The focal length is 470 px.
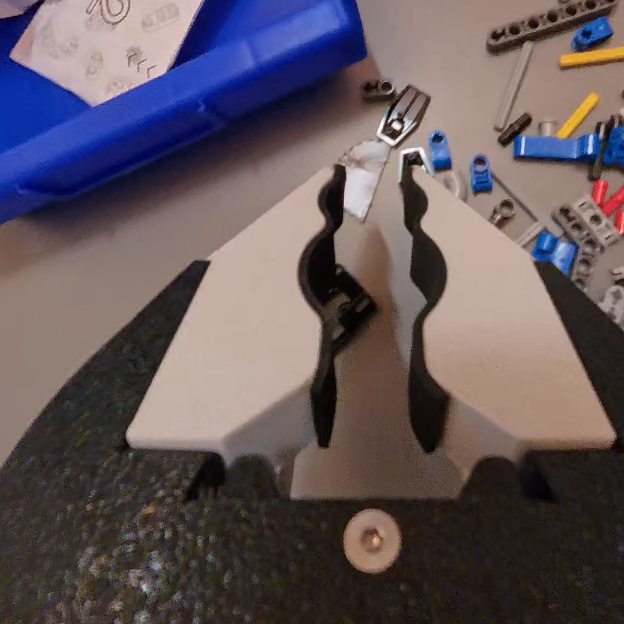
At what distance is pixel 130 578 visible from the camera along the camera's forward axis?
5.6 centimetres

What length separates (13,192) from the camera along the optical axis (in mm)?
185

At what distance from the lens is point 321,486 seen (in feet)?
0.71

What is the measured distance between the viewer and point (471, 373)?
2.89 inches

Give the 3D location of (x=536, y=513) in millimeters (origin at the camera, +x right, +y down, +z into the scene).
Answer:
(26, 22, 55)

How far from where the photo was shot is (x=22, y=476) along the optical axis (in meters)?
0.07

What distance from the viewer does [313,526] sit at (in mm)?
57

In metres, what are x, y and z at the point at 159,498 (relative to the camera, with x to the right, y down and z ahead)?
(-0.018, 0.021, 0.066)

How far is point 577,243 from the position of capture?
0.565 feet

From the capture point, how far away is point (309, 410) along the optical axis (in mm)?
75

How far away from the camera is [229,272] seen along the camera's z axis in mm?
96
